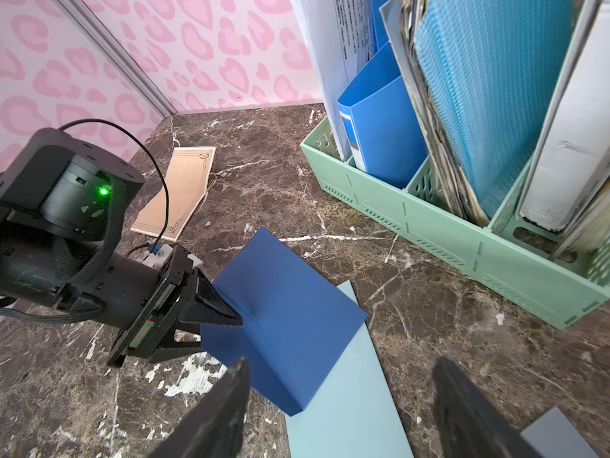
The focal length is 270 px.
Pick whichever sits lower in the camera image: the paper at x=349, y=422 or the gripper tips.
The paper at x=349, y=422.
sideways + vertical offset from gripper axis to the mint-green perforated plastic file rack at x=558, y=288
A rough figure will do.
Right 17 cm, down 5 cm.
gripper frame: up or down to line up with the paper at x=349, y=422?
Down.
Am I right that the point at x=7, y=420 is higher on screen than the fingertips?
No.
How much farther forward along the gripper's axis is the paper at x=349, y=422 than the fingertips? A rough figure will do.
About 9 cm.
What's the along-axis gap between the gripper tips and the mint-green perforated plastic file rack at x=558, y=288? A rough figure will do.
About 10 cm.
